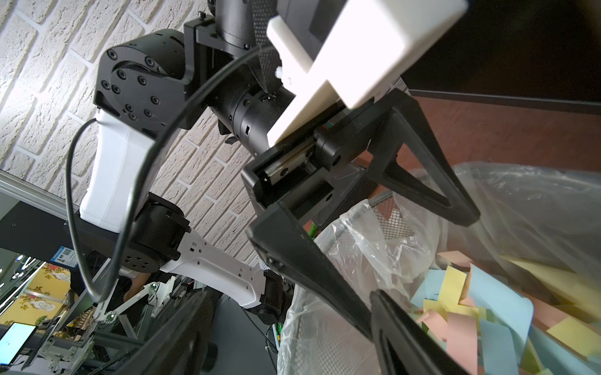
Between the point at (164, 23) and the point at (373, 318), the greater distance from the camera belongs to the point at (164, 23).
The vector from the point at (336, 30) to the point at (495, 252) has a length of 0.218 meters.
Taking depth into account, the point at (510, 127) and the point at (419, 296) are 0.364 meters apart.
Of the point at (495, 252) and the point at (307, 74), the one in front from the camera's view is the point at (307, 74).
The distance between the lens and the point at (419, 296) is 0.225 meters.
